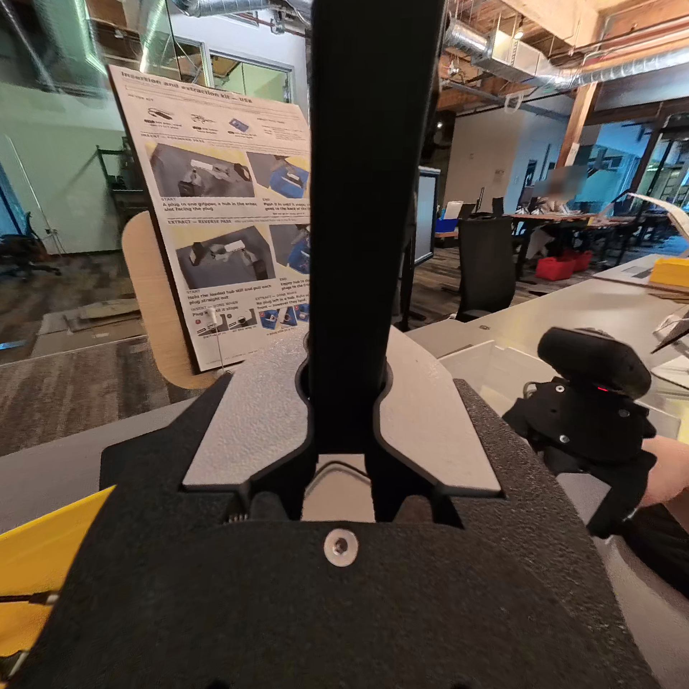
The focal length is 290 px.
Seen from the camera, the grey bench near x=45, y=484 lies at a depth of 39.6 centimeters.
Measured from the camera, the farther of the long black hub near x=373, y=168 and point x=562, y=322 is point x=562, y=322.
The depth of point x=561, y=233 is 424.2 centimeters.
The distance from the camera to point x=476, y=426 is 7.7 centimeters.
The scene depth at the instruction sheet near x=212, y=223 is 39.6 centimeters.
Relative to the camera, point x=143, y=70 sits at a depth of 345.0 centimeters.
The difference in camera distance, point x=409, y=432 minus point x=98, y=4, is -350.5 centimeters.
